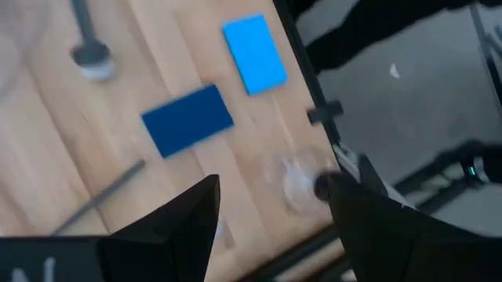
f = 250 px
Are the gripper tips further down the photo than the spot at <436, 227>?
no

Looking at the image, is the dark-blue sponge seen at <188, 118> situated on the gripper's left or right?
left

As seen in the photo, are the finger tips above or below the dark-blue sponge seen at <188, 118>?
below

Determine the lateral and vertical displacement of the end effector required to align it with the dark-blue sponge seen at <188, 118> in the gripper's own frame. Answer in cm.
left by 9.6, down by 2.8

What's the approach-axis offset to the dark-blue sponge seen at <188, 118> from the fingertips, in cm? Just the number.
22.8

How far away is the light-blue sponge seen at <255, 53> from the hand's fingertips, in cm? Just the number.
29.1

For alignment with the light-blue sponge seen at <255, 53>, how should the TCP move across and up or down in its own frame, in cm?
left by 0.8, up by 5.3

